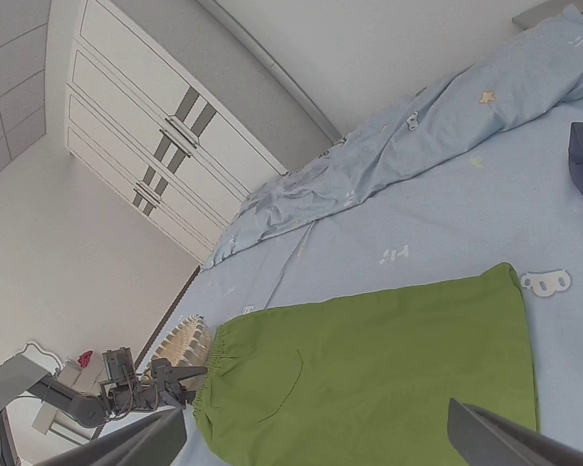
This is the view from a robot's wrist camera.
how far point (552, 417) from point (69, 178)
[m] 4.49
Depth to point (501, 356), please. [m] 0.19
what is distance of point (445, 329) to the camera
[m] 0.25
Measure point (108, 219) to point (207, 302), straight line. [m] 3.22
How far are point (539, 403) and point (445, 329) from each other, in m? 0.12
